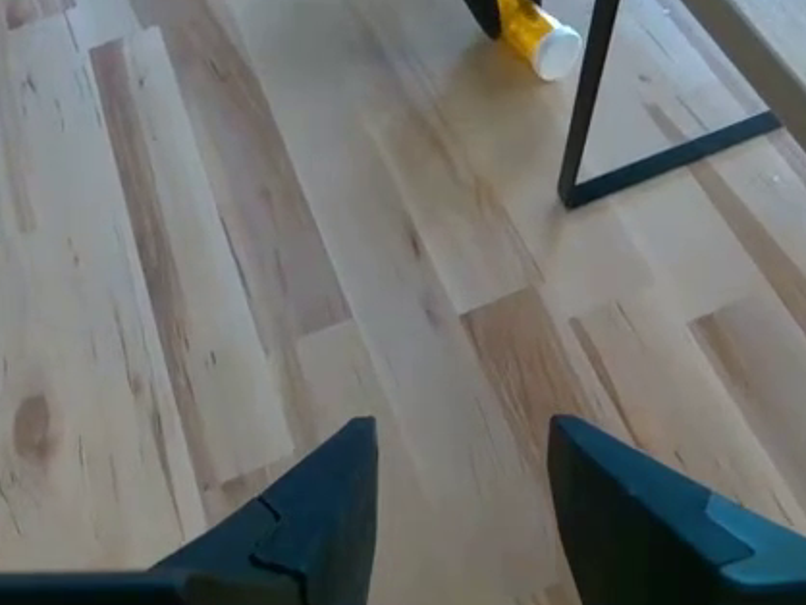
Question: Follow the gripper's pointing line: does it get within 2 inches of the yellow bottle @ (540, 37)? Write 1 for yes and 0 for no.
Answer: 0

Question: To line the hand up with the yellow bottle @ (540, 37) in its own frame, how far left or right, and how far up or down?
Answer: right: 2.2 inches and up: 3.4 inches

